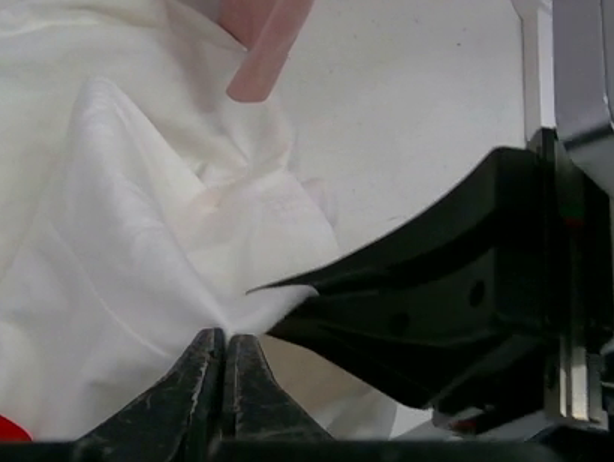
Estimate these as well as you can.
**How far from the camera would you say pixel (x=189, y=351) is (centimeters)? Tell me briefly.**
12.3 centimetres from the camera.

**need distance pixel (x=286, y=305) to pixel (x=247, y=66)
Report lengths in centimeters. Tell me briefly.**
Roughly 17.9 centimetres in a straight line.

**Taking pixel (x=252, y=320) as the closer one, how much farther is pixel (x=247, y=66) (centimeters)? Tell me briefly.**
By about 14.3 centimetres.

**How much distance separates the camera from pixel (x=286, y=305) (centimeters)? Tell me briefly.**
Estimated at 20.6 centimetres.

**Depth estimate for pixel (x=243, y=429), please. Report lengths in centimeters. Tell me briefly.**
Estimated at 8.2 centimetres.

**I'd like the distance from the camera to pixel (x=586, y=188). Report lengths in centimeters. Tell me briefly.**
15.7 centimetres, roughly.

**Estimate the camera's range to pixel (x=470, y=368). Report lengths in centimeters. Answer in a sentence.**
The camera is 17.2 centimetres from pixel (x=470, y=368).

